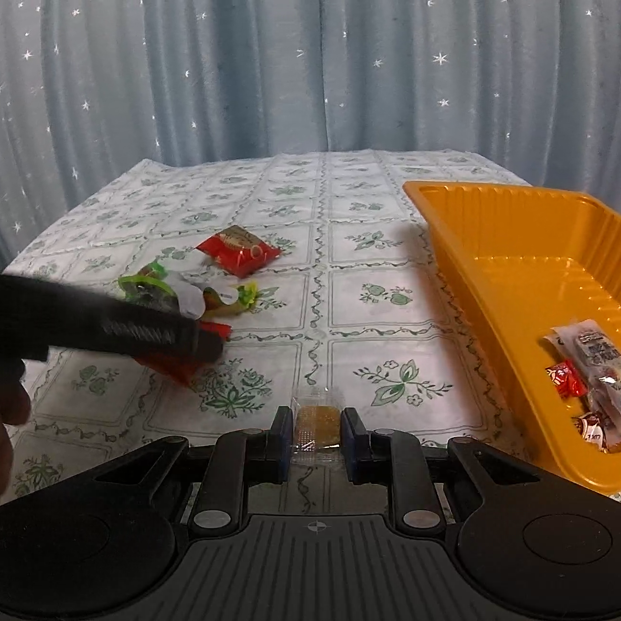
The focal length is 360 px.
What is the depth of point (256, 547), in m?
0.05
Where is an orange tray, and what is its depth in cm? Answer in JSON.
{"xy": [528, 259], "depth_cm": 29.2}
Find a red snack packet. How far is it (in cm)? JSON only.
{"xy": [239, 251], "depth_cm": 28.9}
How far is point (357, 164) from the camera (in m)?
0.56
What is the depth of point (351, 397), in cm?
19.0
